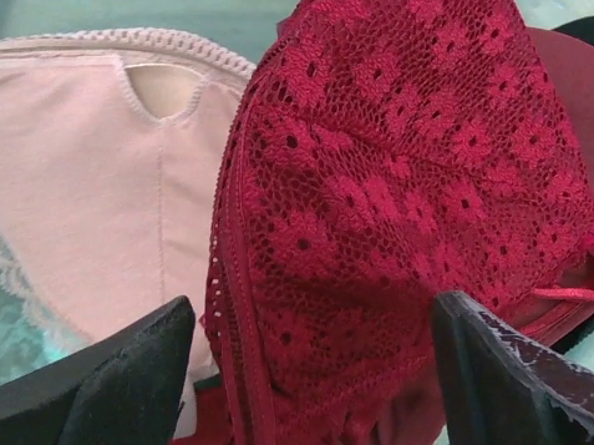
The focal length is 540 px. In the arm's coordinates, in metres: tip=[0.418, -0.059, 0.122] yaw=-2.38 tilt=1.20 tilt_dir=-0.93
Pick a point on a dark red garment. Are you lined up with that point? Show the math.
Dark red garment: at (405, 195)
Going straight down, the gripper lands at: (321, 303)
Gap right in the picture ≈ 0.020 m
Gap up in the picture ≈ 0.029 m
Picture right, in the arm's axes = (cos(yaw), sin(yaw)) = (cos(-2.38), sin(-2.38)) = (-0.724, -0.690)
Picture up, in the arm's axes = (-sin(yaw), cos(yaw)) = (0.690, -0.724)
Move = gap right × picture right + gap up × picture up = 0.020 × (-0.724, -0.690) + 0.029 × (0.690, -0.724) = (0.006, -0.035) m
Goal = tip + move = (0.418, -0.059) + (0.006, -0.035) = (0.424, -0.094) m
Distance to move = √(0.006² + (-0.035)²) = 0.036 m
Lined up (within 0.02 m)? 0.036 ≥ 0.02, so no
